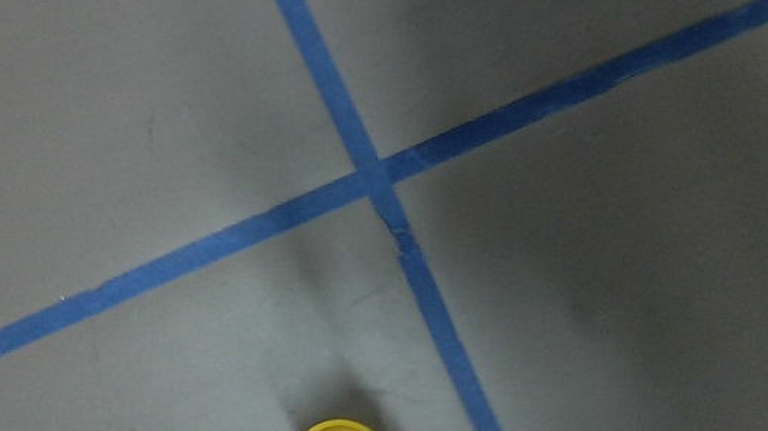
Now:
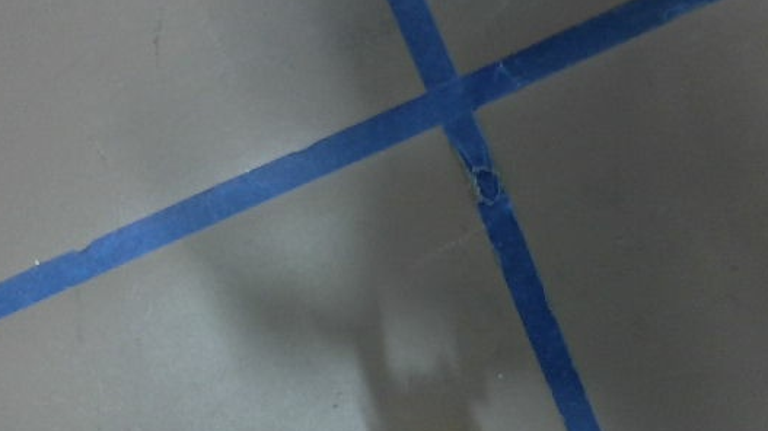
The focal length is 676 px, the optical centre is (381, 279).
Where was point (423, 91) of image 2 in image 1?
[353, 170]
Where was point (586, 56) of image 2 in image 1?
[480, 141]
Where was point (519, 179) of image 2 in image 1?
[430, 236]
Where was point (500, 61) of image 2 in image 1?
[411, 148]
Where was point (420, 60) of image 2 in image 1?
[351, 146]
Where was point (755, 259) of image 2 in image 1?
[620, 298]
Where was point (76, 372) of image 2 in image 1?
[93, 383]
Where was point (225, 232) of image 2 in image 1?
[204, 277]
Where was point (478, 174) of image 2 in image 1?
[397, 233]
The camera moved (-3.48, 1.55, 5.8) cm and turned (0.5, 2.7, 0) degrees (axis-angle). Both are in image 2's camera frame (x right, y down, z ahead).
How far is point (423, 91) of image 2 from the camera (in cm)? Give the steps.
In image 1: (353, 170)
Lens distortion: small
With the camera's turn undone = (353, 170) rotated by (-0.5, -2.7, 0) degrees = (321, 176)
Shift in x = 321 - 423 = -102 px
Pixels from centre = 321 - 381 = -60 px
Depth = (focal length × move right - pixels from centre × move ahead) / shift = (676 × (-3.48) - (-60) × 5.8) / (-102) = (-2352.48 - (-348)) / (-102) = -2004.48 / (-102) = 19.7 cm
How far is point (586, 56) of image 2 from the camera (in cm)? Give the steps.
In image 1: (480, 141)
Lens distortion: small
With the camera's turn undone = (480, 141) rotated by (-0.5, -2.7, 0) degrees = (448, 148)
Shift in x = 448 - 586 = -138 px
Pixels from centre = 448 - 381 = 67 px
Depth = (focal length × move right - pixels from centre × move ahead) / shift = (676 × (-3.48) - 67 × 5.8) / (-138) = (-2352.48 - 388.6) / (-138) = -2741.08 / (-138) = 19.9 cm
